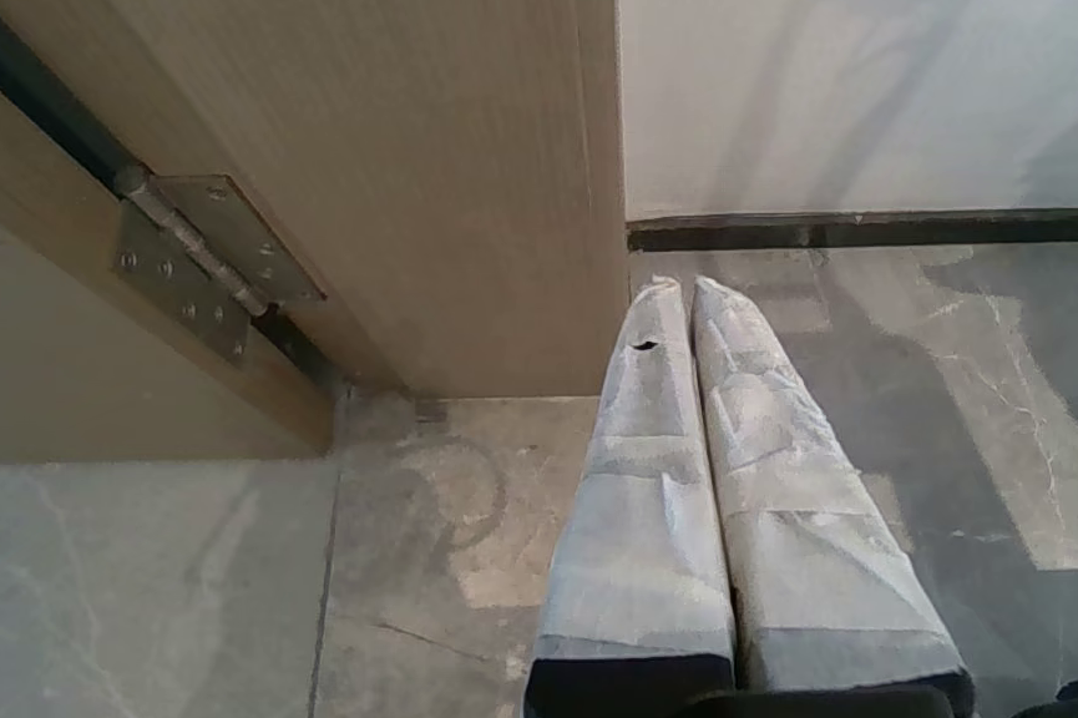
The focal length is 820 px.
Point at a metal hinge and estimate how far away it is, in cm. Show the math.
Position in the image: (207, 262)
Edges: (146, 297), (251, 209)
Apparent span = sqrt((251 - 146)^2 + (297 - 209)^2) = 137 px
Real span: about 7.6 cm
Distance from the camera = focal length * real span / apparent span = 820 * 7.6 / 137 = 45.5 cm
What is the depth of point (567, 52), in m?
0.33
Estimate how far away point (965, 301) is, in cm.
76.9
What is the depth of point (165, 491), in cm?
70.0
